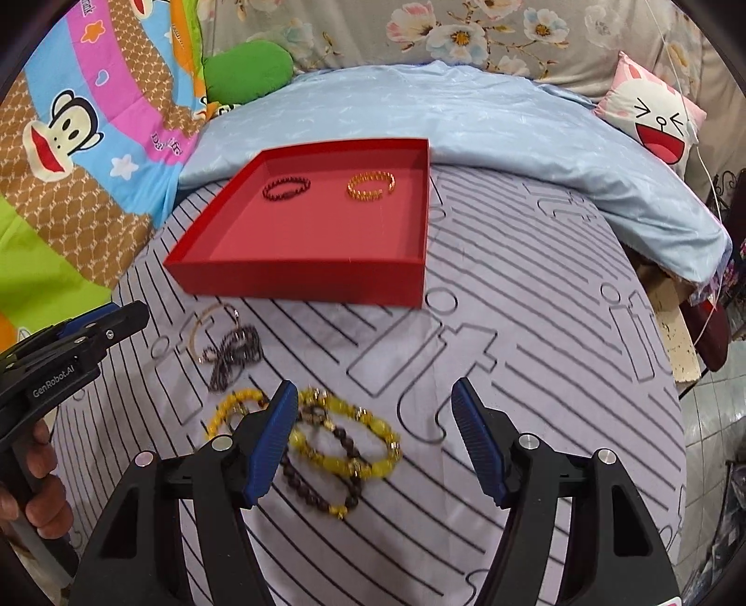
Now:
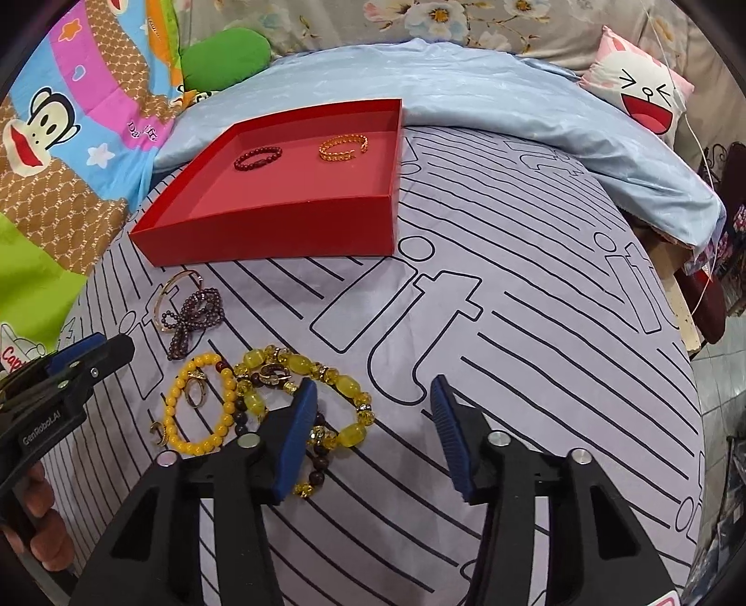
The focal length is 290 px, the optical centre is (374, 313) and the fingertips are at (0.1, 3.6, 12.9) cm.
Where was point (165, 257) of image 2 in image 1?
[198, 287]
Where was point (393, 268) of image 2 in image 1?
[420, 320]
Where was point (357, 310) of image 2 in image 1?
[389, 359]
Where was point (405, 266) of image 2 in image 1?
[431, 319]
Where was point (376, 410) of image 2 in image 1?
[404, 447]
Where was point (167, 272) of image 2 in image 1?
[200, 302]
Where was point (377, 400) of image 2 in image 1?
[404, 439]
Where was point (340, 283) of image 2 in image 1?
[373, 331]
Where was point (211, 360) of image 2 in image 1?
[252, 395]
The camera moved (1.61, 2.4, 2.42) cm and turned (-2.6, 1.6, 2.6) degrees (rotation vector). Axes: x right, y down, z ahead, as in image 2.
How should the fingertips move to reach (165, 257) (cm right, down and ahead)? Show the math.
Match in image 1: (198, 287)
Lens distortion: too large to triangulate
Depth ~ 21.2 cm
Right of the camera ~ -19.2 cm
Down from the camera ~ -5.2 cm
Offset = (right, down, depth) - fingertips = (-19.2, -5.2, 21.2) - (0.1, 3.6, 12.9) = (-19.3, -8.8, 8.3) cm
Between the fingers? no
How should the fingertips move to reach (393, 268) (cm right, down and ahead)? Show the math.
Match in image 1: (420, 320)
Lens distortion: small
With the camera's turn undone = (420, 320) rotated by (2.6, -1.6, -2.6) degrees = (412, 305)
Parallax in y = 305 - 268 = 37 px
Pixels from centre = 305 - 313 = -8 px
Depth = (focal length * move down - pixels from centre * move ahead) / parallax = (290 * 2.4 - (-8) * 2.42) / 37 = (696 - (-19.36)) / 37 = 715.36 / 37 = 19.3 cm
Right of the camera = (x - centre x) * depth / focal length = (393 - 374) * 19.3 / 290 = 1.3 cm
Down from the camera = (y - centre y) * depth / focal length = (268 - 313) * 19.3 / 290 = -3.0 cm
Offset = (right, down, depth) - fingertips = (1.3, -3.0, 19.3) - (0.1, 3.6, 12.9) = (1.2, -6.6, 6.4) cm
Between the fingers? no
